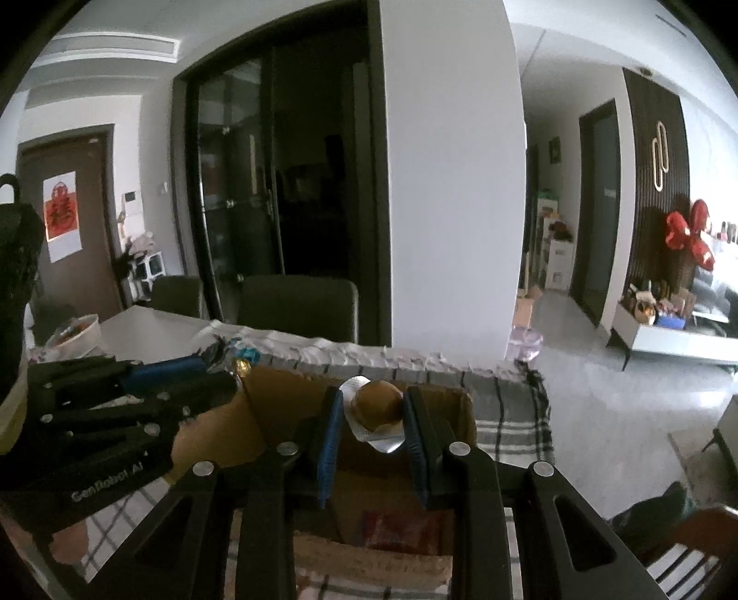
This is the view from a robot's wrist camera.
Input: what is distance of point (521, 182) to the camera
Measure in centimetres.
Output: 96.3 cm
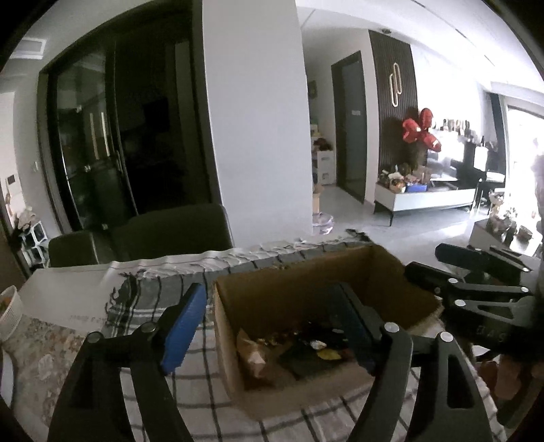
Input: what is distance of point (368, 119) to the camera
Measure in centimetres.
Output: 203.1 cm
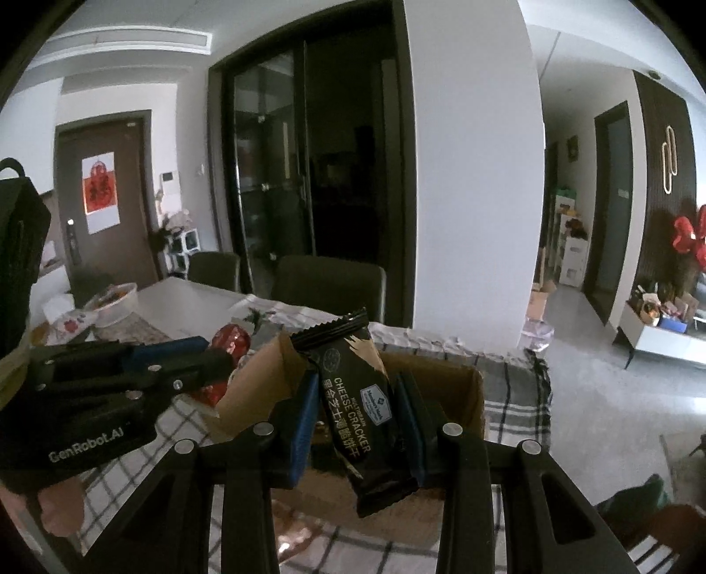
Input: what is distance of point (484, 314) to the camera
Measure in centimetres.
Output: 125.6 cm
